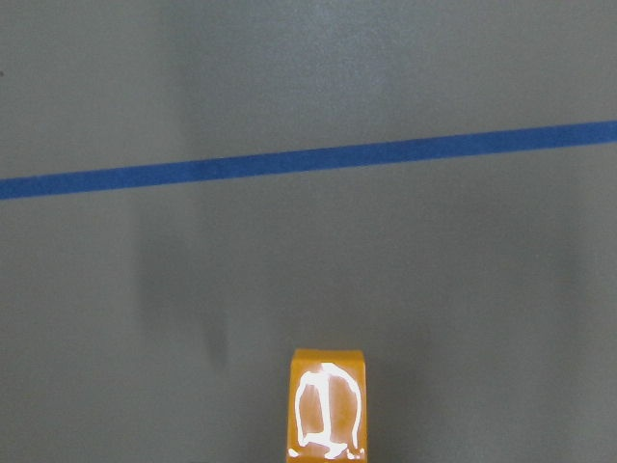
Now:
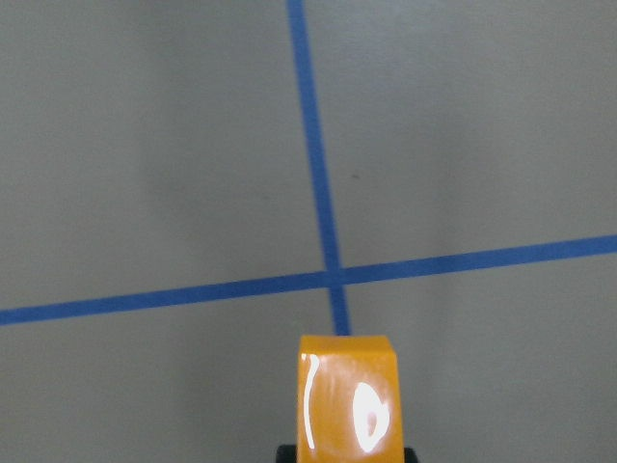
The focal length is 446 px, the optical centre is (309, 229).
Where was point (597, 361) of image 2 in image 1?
[264, 306]
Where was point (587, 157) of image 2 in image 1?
[259, 63]
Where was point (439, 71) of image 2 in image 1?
out of view
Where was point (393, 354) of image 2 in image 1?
moved
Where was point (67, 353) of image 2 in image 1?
out of view
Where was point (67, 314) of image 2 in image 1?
out of view
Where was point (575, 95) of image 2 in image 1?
out of view
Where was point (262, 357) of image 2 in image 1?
out of view
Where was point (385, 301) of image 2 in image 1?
[24, 226]
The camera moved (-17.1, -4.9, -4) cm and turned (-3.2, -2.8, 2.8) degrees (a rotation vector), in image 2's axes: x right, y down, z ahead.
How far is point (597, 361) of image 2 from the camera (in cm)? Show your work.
In image 1: (264, 306)
Lens distortion: small
Without the rotation = (264, 306) rotated by (3.2, 2.8, -2.8) degrees = (289, 282)
Parallax in x = 289 - 597 = -308 px
Pixels from centre = 289 - 309 = -20 px
Depth = (focal length * move right - pixels from centre * move ahead) / parallax = (446 * (-17.1) - (-20) * (-4)) / (-308) = (-7626.6 - 80) / (-308) = -7706.6 / (-308) = 25.0 cm
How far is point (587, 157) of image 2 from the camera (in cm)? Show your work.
In image 1: (259, 63)
Lens distortion: small
Without the rotation = (259, 63) rotated by (3.2, 2.8, -2.8) degrees = (271, 37)
Parallax in x = 271 - 587 = -316 px
Pixels from centre = 271 - 309 = -38 px
Depth = (focal length * move right - pixels from centre * move ahead) / parallax = (446 * (-17.1) - (-38) * (-4)) / (-316) = (-7626.6 - 152) / (-316) = -7778.6 / (-316) = 24.6 cm
